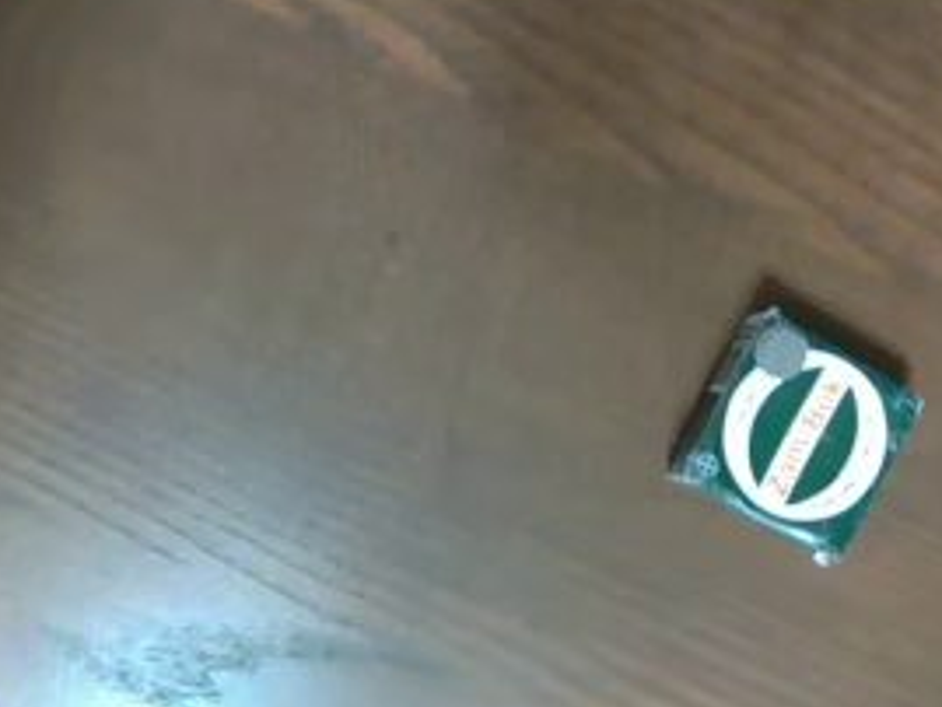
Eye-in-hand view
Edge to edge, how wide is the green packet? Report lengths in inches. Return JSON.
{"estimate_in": 2.6}

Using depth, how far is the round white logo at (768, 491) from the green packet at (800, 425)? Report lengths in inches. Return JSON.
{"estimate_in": 1.0}

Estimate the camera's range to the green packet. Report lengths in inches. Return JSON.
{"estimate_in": 14.8}

